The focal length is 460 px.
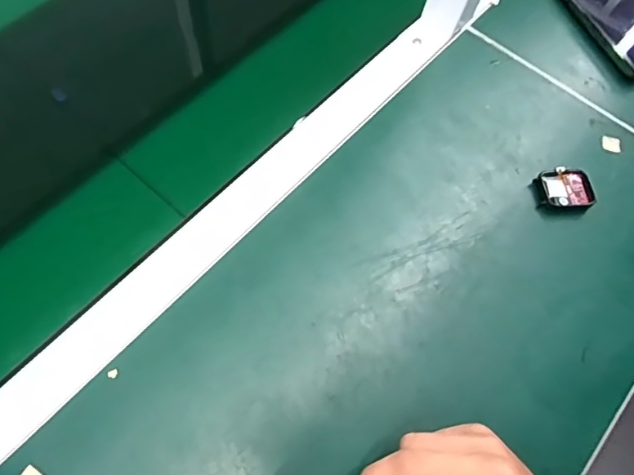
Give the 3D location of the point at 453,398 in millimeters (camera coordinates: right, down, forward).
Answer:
(99, 120, 352)

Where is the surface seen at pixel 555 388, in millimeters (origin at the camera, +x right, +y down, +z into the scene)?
(179, 115, 367)

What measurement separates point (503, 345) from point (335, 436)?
151 millimetres

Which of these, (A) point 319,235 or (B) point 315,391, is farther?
(A) point 319,235

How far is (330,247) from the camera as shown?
15.07 inches

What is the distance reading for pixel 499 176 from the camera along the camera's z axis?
1.417 feet

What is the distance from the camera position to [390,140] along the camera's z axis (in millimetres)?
436

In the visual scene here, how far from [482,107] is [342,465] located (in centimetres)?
34.9

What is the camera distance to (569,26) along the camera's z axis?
0.521m

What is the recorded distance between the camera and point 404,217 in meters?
0.404

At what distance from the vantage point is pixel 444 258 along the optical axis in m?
0.394

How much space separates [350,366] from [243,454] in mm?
99

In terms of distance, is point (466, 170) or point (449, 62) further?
point (449, 62)

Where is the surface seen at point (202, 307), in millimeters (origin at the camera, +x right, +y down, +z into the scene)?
(-91, 55, 356)

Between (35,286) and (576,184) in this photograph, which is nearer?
(35,286)

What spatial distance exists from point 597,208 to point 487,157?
100 millimetres

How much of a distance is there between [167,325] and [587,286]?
1.119 feet

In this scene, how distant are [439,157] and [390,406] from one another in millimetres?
226

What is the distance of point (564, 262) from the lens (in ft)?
1.332

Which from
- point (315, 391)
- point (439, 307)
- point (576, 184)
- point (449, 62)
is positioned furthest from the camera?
point (449, 62)

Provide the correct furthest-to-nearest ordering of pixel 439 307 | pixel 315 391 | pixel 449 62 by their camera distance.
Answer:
pixel 449 62 > pixel 439 307 > pixel 315 391

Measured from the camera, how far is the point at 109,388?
1.062ft

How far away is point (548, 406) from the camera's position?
36.1cm
